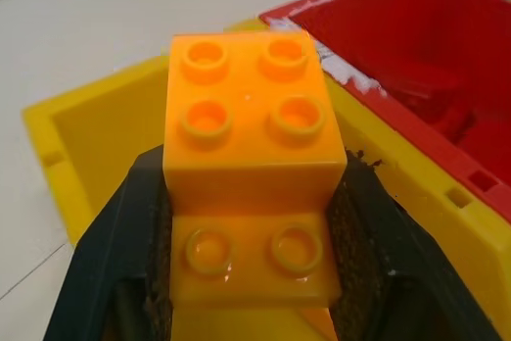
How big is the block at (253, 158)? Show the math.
Real size ≈ 5.9 cm
Edge pixels: (253, 32), (255, 308)
Size in the image = sqrt((255 - 253)^2 + (308 - 32)^2) = 276 px
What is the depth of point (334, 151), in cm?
7.1
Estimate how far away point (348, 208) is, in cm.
7.0
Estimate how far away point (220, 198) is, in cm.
7.7
